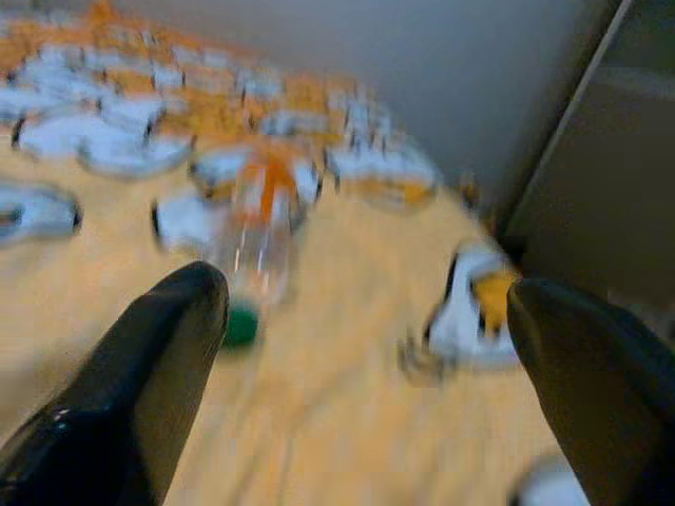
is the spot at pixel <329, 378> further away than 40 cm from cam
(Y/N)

N.

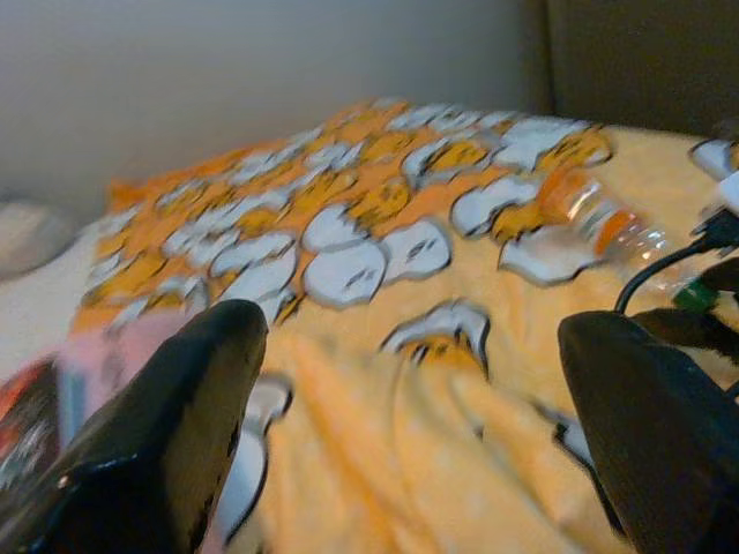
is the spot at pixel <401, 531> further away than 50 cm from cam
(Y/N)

N.

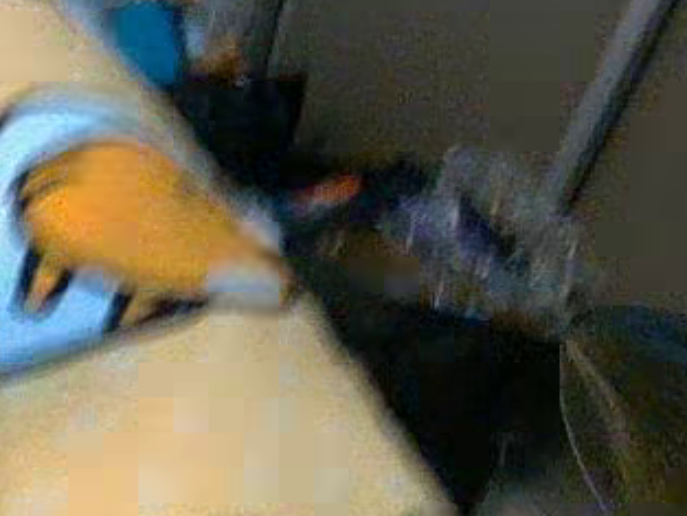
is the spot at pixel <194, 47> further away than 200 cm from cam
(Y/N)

N.

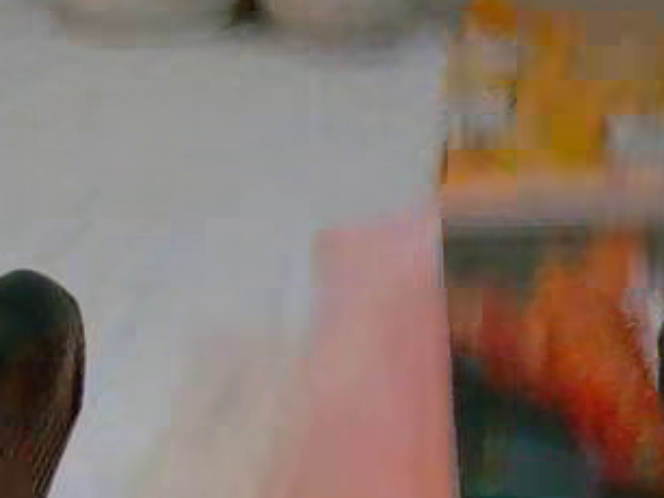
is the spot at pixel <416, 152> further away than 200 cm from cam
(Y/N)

N.

